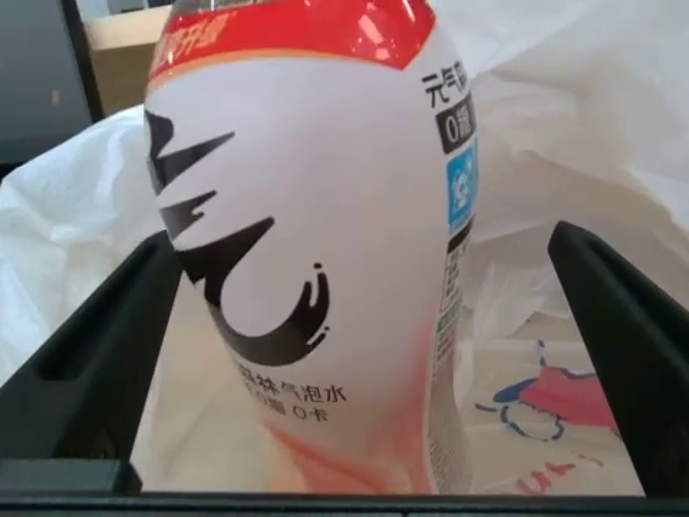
Question: What distance separates the surface at 394,150 from the surface at 592,432 (inches)?
Answer: 7.3 in

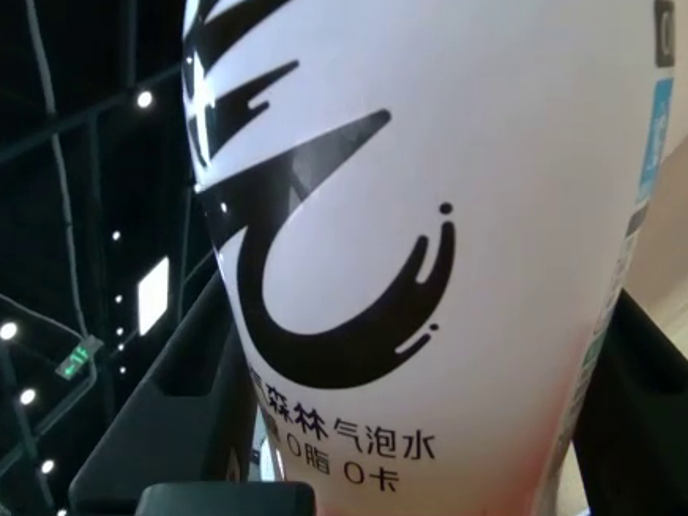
Question: What distance separates the surface at 82,283 from the surface at 19,133 (inches)?
Answer: 45.5 in

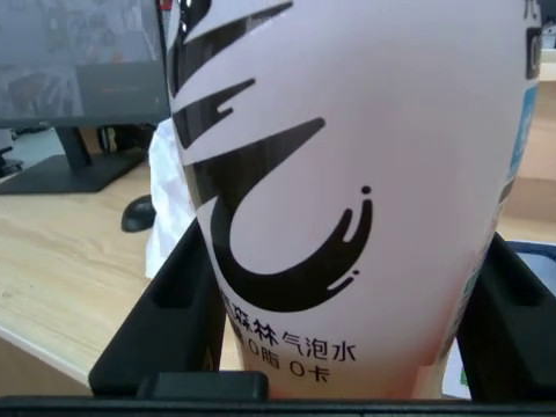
Question: What distance separates the surface at 491,333 from the surface at 258,272 (inches)?
Answer: 2.1 in

